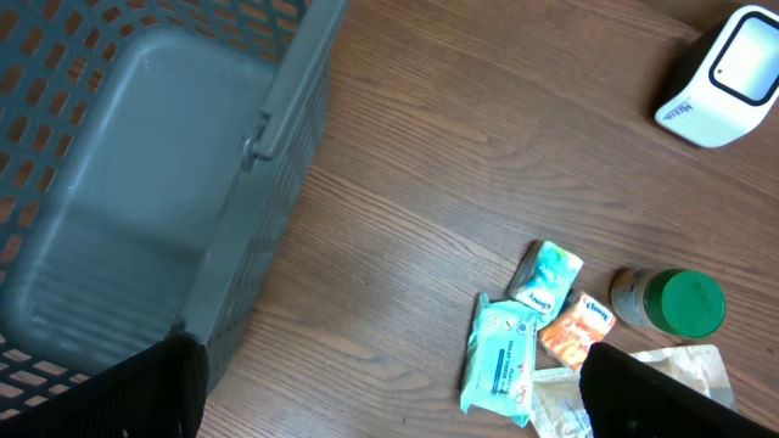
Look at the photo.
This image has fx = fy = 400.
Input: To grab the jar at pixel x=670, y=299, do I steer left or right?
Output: right
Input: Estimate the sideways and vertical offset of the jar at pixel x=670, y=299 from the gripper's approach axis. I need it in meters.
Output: right 0.271 and down 0.165
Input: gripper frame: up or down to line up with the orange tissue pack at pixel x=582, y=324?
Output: down
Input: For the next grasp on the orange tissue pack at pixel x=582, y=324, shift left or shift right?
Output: right
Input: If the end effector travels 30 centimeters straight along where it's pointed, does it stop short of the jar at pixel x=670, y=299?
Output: no
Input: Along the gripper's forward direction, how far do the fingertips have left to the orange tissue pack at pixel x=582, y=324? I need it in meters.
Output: 0.263
